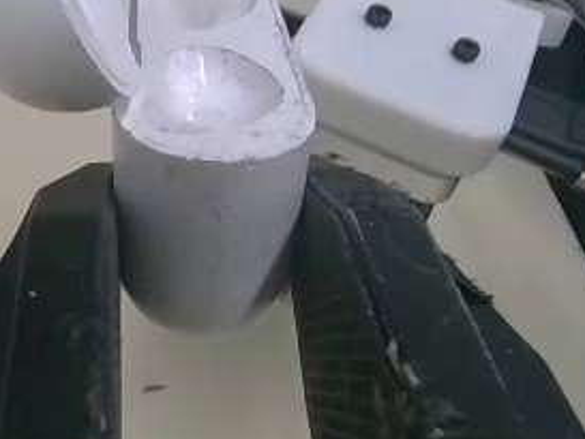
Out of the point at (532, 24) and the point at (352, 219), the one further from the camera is the point at (532, 24).
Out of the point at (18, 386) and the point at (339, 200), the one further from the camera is the point at (339, 200).
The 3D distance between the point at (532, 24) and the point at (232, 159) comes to 12.7 cm.
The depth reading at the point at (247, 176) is 7.8 cm.
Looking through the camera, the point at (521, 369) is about 6.8 cm away.
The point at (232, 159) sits 7.7 cm from the camera.
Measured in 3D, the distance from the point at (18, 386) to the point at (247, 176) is 2.8 cm.
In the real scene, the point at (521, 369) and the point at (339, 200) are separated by 2.3 cm, point to point.
